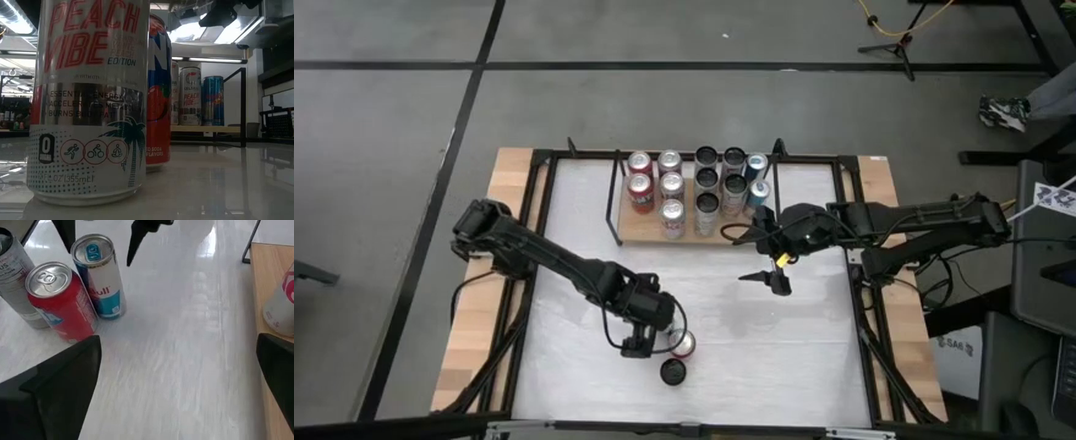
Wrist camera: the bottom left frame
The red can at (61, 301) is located 7.8in from the end effector's fingertips.
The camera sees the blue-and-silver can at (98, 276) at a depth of 11.4in.
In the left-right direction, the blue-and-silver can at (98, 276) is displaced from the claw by 3.3in to the left.
